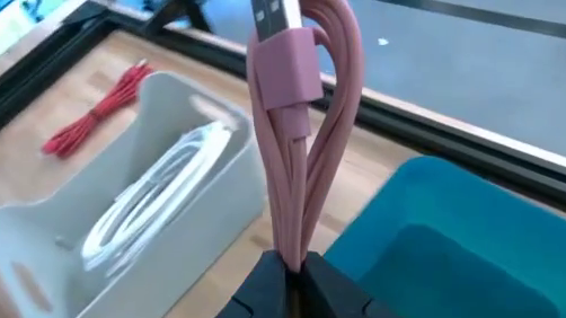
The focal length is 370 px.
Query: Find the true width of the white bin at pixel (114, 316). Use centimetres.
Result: 19.2 cm
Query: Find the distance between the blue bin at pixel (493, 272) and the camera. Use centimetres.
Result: 23.3 cm
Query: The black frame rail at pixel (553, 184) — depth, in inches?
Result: 9.6 in
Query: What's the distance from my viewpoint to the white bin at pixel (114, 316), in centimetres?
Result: 23.8 cm
